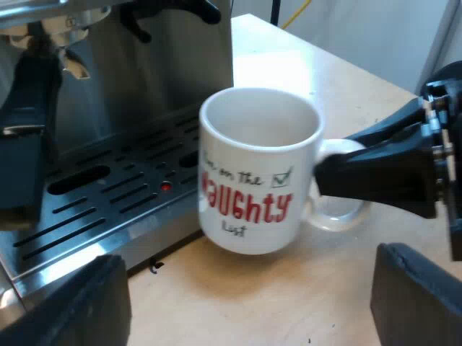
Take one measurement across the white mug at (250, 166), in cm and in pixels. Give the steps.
Real span ≈ 12.0 cm
Edges: (203, 230), (303, 98)
Span in the image = √((303 - 203)² + (230 - 98)²) = 166 px
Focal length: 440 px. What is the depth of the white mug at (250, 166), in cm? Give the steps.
Depth = focal length × real span / span in the image = 440 × 12.0 / 166 = 31.8 cm
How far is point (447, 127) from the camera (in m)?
0.245
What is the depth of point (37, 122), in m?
0.208
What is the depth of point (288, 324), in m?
0.360
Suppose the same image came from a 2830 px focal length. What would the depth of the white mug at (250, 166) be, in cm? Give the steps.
Depth = focal length × real span / span in the image = 2830 × 12.0 / 166 = 204.6 cm
